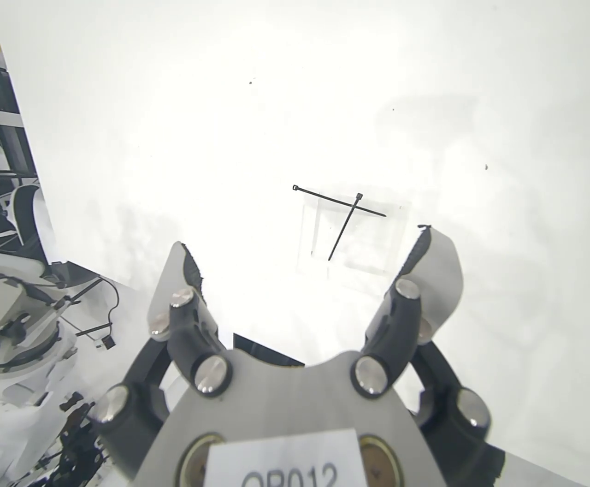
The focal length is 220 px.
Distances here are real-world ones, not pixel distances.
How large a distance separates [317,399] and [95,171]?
20.55 inches

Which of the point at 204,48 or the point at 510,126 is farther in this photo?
the point at 204,48

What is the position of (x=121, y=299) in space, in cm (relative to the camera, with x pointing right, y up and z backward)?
(-167.2, -63.5, -193.0)

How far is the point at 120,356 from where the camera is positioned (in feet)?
7.600

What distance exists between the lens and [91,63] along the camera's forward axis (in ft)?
1.014

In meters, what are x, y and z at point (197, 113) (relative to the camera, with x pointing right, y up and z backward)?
(-0.129, 0.153, -0.264)

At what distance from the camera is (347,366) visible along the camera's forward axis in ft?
0.196

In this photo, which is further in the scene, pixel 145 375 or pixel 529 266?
pixel 529 266

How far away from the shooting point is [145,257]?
38.6 centimetres

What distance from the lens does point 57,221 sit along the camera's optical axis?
18.72 inches

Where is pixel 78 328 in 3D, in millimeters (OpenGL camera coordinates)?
(-2689, -1167, -2471)

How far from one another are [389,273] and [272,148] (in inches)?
7.61

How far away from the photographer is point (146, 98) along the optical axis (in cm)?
28.8

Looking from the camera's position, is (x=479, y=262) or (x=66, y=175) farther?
(x=66, y=175)

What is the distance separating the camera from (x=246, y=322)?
32.6 cm

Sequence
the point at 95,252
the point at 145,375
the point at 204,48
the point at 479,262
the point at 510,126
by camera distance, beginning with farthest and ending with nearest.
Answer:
the point at 95,252 > the point at 204,48 > the point at 479,262 > the point at 510,126 > the point at 145,375

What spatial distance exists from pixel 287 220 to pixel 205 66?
20.6 cm

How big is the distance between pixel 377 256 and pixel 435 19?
0.671ft

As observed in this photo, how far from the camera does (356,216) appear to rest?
22.5 cm

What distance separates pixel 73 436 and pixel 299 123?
16.068 ft

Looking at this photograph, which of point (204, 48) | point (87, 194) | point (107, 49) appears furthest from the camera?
point (87, 194)

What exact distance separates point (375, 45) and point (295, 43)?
0.077 metres

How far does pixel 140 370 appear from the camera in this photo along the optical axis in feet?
0.223
